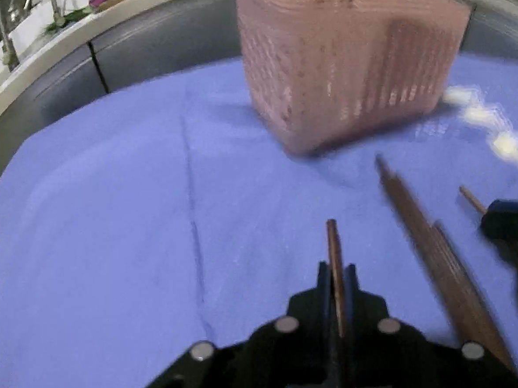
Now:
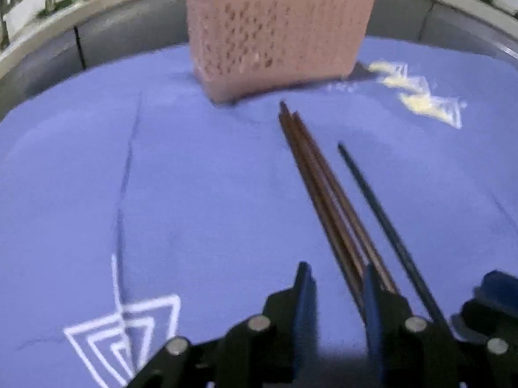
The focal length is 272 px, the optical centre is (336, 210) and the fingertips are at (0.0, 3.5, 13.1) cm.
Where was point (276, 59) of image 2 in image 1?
[364, 101]
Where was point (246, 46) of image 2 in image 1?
[332, 86]
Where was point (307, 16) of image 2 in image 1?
[397, 46]
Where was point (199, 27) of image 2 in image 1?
[271, 59]
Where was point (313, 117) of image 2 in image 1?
[415, 178]
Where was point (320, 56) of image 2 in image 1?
[409, 94]
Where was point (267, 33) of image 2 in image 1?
[356, 70]
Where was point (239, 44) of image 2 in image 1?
[324, 85]
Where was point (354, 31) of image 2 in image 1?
[443, 61]
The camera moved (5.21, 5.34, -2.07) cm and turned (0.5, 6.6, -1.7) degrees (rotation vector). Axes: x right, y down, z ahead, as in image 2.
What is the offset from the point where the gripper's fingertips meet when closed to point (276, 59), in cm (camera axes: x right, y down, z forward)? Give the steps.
Same point in image 1: (364, 101)
Lens distortion: too large to triangulate
Depth by eye ≈ 19.9 cm
Right of the camera ≈ -5.0 cm
Down from the camera ≈ -12.7 cm
Offset = (right, down, depth) − fingertips = (-5.0, -12.7, 19.9) − (0.0, 3.5, 13.1) = (-5.0, -16.2, 6.8) cm
Is that point where the fingertips would close? no
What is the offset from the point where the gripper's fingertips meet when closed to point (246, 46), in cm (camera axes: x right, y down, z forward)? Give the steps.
Same point in image 1: (332, 86)
Lens distortion: too large to triangulate
Depth by eye ≈ 17.4 cm
Right of the camera ≈ -7.0 cm
Down from the camera ≈ -12.8 cm
Offset = (right, down, depth) − fingertips = (-7.0, -12.8, 17.4) − (0.0, 3.5, 13.1) = (-7.0, -16.3, 4.3) cm
Is that point where the fingertips would close? no
